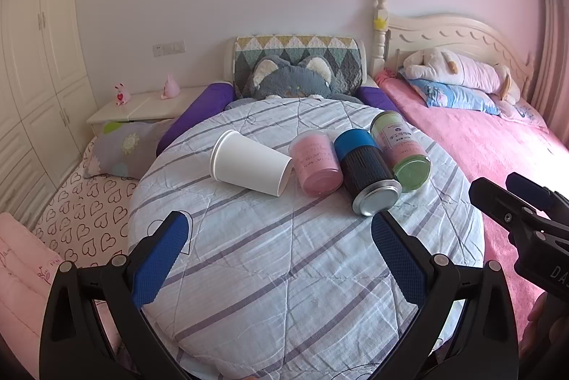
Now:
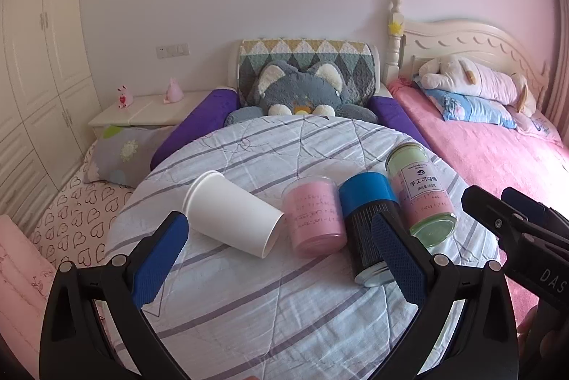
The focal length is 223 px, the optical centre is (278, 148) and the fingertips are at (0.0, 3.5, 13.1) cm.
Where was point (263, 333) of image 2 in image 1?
[283, 256]
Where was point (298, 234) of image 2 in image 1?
[305, 172]
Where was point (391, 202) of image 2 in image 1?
[375, 148]
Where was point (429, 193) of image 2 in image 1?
[404, 142]
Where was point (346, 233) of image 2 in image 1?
[341, 172]
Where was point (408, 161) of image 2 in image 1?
[387, 123]
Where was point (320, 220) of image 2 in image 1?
[321, 159]
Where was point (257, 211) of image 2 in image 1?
[271, 158]
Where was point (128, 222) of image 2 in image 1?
[153, 184]
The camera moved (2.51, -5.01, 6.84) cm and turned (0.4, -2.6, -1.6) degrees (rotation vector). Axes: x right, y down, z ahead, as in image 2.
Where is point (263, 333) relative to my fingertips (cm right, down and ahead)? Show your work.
In image 1: (283, 256)
Lens distortion: too large to triangulate
Estimated depth ~ 14.8 cm
Right of the camera ~ -1.3 cm
Down from the camera ~ 16.6 cm
From the fingertips = (right, down, depth) - fingertips = (-1.3, 16.6, 14.8) - (0.0, 3.5, 13.1) = (-1.3, 13.1, 1.7) cm
Would closing now pinch that exact spot? no
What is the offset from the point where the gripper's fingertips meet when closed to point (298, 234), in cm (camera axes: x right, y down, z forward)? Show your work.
In image 1: (305, 172)
Lens distortion: too large to triangulate
Estimated depth ~ 20.0 cm
Right of the camera ~ 1.9 cm
Down from the camera ~ 8.1 cm
From the fingertips = (right, down, depth) - fingertips = (1.9, 8.1, 20.0) - (0.0, 3.5, 13.1) = (1.9, 4.6, 6.9) cm
Would closing now pinch that exact spot? no
